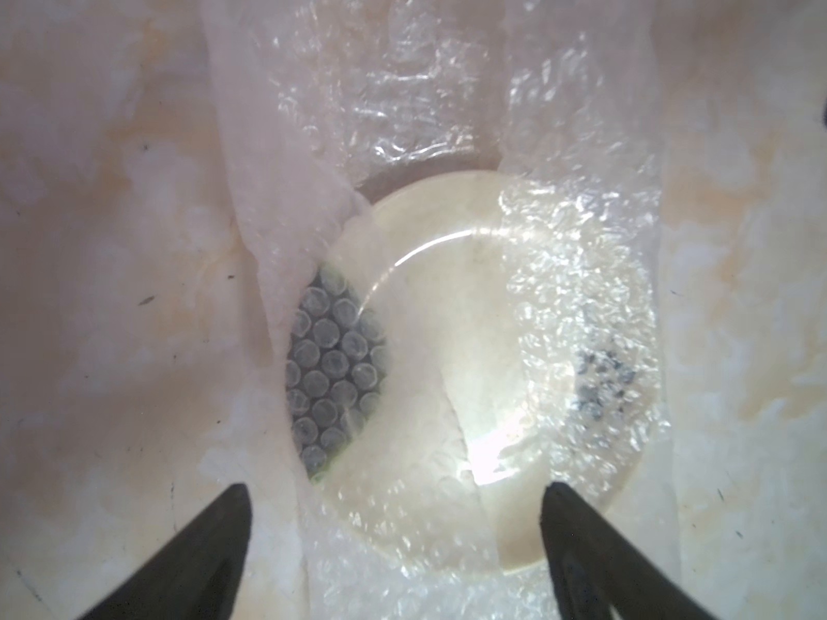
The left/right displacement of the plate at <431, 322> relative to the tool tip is 0.6 inches to the right.
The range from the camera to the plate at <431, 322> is 5.9 inches.
